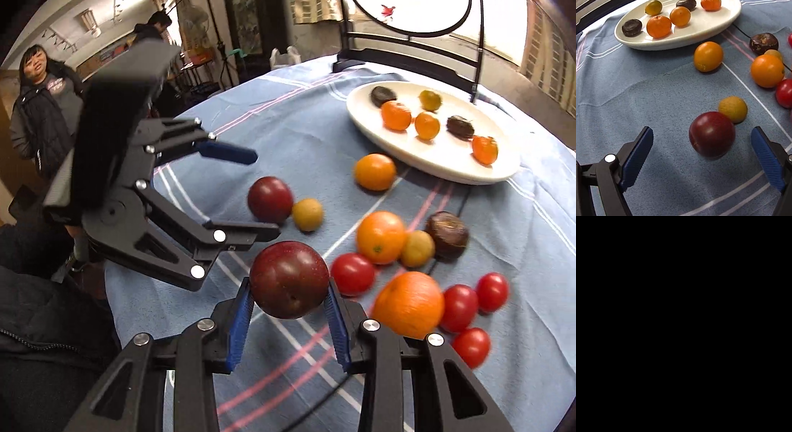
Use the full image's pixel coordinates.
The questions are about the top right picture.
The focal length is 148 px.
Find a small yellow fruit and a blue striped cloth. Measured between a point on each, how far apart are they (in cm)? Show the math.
Small yellow fruit: pixel (732, 109), depth ≈ 12.8 cm
Blue striped cloth: pixel (608, 88), depth ≈ 18.5 cm
Difference across the image ≈ 16.6 cm
Depth difference = 18.5 - 12.8 = 5.7 cm
Total distance = √(difference across the image² + depth difference²) = √(16.6² + 5.7²) = 17.6 cm
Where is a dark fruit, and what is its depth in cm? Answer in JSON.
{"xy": [763, 42], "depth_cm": 17.9}
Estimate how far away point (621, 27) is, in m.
0.249
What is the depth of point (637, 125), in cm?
14.5
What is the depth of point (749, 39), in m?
0.218
